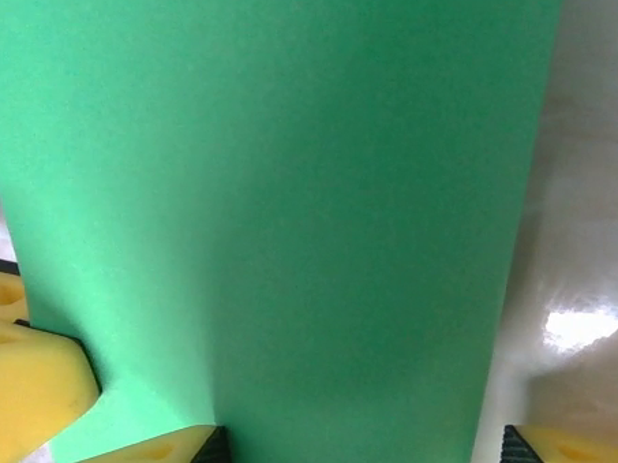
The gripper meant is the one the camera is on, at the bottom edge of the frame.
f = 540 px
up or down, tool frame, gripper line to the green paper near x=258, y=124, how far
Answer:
Up by 5.6 cm.
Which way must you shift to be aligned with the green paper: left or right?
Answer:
Left.
